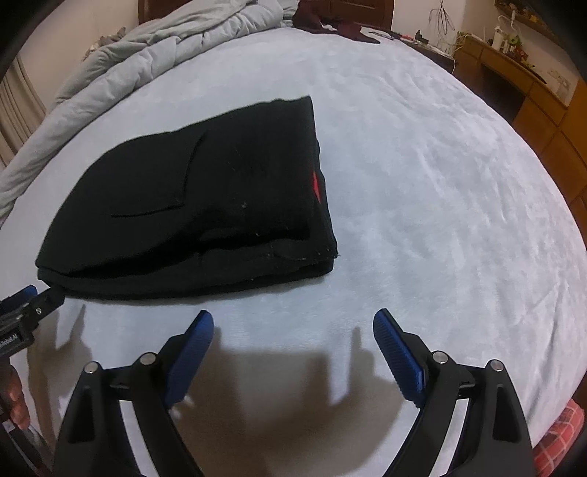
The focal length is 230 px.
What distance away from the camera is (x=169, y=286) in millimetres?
138

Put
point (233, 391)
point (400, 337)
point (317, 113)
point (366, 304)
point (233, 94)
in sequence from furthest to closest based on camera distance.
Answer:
point (233, 94) > point (317, 113) > point (366, 304) > point (233, 391) > point (400, 337)

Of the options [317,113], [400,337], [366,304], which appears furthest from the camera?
[317,113]

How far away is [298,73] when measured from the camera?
0.390 meters

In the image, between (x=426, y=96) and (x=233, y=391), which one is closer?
(x=233, y=391)

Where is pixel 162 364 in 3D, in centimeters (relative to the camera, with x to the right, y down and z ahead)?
(-5.0, 4.3, 6.7)

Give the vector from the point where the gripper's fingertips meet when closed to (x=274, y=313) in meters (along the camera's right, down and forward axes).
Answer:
(-0.015, 0.007, 0.023)

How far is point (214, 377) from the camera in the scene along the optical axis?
129 mm

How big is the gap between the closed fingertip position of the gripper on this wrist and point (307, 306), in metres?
0.026

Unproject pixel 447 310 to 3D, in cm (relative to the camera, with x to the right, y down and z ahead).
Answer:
(11.8, 4.7, 14.2)

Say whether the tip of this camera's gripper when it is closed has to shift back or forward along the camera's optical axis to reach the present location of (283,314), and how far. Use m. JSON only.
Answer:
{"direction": "forward", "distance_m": 0.023}

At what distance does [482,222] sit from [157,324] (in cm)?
33.3

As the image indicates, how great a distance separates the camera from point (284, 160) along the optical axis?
133mm

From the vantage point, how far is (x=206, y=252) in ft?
0.451

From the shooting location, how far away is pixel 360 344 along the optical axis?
0.454ft

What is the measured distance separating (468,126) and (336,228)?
38.1 centimetres

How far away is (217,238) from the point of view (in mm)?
128

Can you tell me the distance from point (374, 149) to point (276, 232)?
19.6cm

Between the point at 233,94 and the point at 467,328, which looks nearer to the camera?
the point at 467,328

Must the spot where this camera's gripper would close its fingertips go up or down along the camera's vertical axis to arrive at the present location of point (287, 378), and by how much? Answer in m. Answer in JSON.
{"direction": "down", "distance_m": 0.046}

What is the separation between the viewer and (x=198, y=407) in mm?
118

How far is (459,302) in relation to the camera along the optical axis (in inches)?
5.65

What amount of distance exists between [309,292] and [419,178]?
0.596 feet

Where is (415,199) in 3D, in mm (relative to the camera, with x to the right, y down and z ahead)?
(124, -52, 205)

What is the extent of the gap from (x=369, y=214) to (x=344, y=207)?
0.024 meters

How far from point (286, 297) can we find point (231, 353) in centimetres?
5.6

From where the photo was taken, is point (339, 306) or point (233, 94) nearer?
point (339, 306)
